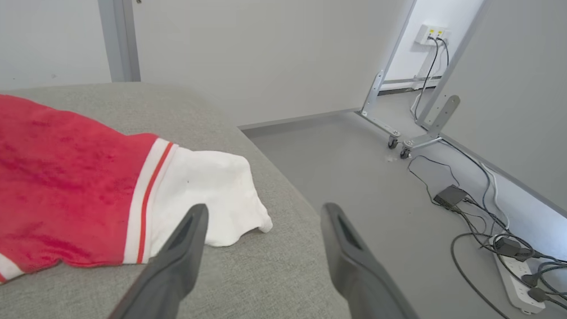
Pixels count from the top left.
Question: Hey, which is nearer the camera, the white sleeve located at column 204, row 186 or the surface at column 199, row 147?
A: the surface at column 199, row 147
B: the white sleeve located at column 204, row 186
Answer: B: the white sleeve located at column 204, row 186

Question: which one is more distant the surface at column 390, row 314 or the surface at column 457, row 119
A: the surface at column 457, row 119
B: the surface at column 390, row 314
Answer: A: the surface at column 457, row 119

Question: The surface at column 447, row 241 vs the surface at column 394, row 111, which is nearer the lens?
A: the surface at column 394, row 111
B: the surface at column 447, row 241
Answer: B: the surface at column 447, row 241

